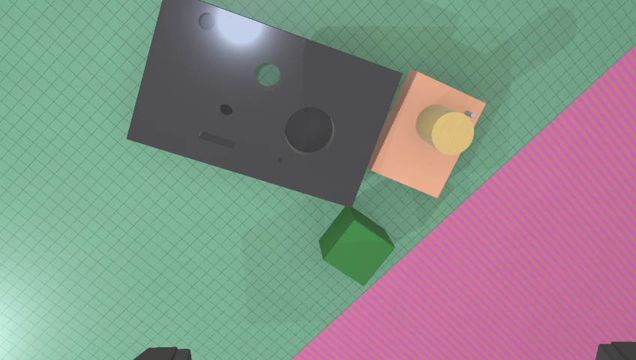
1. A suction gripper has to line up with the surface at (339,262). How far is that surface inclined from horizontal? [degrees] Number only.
0
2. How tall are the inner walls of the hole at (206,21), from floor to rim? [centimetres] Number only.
1.1
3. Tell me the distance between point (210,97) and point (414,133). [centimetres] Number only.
17.2
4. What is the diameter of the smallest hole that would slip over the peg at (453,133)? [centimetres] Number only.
3.3
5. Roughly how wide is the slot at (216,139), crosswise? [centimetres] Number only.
0.6
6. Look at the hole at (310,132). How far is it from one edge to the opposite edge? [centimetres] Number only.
4.0
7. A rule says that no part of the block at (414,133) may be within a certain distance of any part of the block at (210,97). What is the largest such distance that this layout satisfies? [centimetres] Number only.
0.8
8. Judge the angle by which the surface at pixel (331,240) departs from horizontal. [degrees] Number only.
90
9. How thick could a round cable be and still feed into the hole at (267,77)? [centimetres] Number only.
2.1
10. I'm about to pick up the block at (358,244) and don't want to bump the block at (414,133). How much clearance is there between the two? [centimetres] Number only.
4.0
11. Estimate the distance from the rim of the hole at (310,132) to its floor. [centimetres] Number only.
1.4
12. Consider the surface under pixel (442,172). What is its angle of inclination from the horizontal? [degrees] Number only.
0
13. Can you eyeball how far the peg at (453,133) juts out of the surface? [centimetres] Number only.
4.5
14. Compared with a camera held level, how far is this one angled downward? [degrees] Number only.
74
